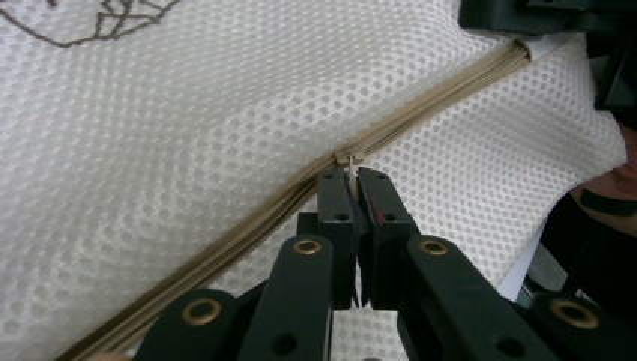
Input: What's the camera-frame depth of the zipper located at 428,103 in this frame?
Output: about 0.130 m
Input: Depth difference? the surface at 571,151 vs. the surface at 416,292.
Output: about 0.092 m
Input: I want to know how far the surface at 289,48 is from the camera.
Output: about 0.128 m
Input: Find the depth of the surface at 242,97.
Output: about 0.115 m
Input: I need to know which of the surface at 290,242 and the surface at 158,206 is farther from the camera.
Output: the surface at 158,206
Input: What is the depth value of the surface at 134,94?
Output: about 0.118 m
